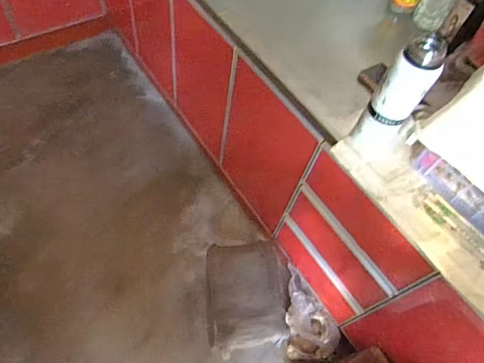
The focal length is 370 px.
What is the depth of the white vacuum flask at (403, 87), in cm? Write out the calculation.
Edges: (440, 35), (361, 155)
Physical size ≈ 27.2 cm
Size in the image = sqrt((440 - 361)^2 + (155 - 35)^2) = 144 px
Depth = focal length * physical size / size in the image = 370 * 27.2 / 144 = 69.9 cm
